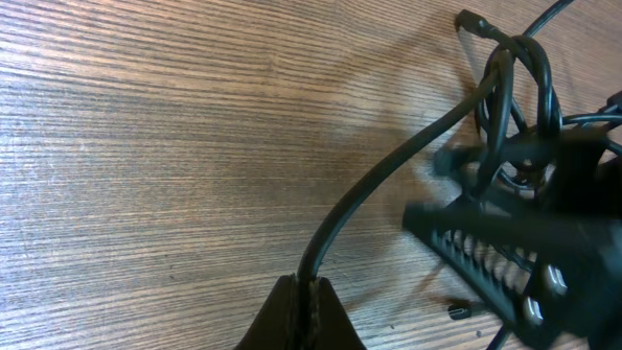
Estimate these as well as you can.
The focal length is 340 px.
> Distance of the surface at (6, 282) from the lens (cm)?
12.6
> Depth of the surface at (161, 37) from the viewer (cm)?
14.5
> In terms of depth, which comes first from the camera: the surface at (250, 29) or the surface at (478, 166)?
surface at (250, 29)
